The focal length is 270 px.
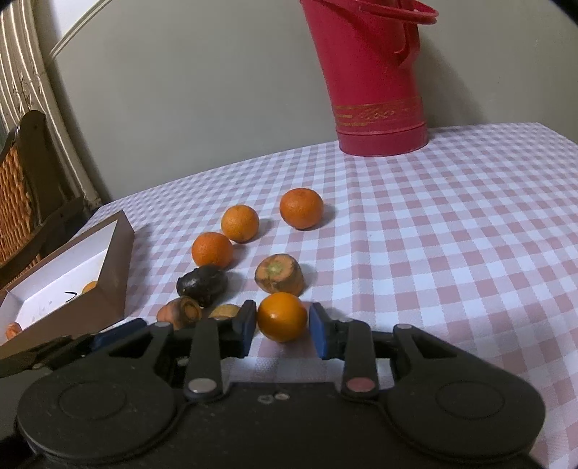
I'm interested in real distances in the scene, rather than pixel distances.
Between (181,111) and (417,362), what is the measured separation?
0.62 meters

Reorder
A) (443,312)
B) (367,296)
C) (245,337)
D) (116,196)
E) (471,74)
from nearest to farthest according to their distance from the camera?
(245,337)
(443,312)
(367,296)
(471,74)
(116,196)

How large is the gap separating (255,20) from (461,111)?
434 mm

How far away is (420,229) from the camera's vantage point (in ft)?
0.69

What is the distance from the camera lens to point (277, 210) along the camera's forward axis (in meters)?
0.31

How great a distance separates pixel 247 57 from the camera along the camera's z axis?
42.6cm

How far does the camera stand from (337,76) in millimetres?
325

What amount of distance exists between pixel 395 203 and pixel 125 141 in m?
0.66

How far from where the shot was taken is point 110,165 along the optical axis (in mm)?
635

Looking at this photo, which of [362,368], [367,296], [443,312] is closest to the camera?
[362,368]

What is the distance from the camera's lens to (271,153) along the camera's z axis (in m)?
0.51

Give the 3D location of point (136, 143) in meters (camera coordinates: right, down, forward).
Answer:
(-0.371, -0.259, 0.580)

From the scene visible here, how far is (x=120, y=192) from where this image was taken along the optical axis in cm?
68.6

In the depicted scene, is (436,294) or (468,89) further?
(468,89)

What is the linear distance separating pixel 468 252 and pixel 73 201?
87.5 centimetres

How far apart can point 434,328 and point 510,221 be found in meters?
0.14

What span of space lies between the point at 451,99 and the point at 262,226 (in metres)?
0.45

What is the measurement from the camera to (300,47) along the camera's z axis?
0.40 meters

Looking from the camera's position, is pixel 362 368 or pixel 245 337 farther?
pixel 245 337

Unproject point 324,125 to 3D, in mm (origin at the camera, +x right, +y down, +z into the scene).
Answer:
(82, -232, 484)

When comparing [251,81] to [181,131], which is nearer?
[251,81]

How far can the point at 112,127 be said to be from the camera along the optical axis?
1.840 feet

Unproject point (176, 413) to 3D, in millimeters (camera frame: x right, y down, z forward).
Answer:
(-22, 36, 46)
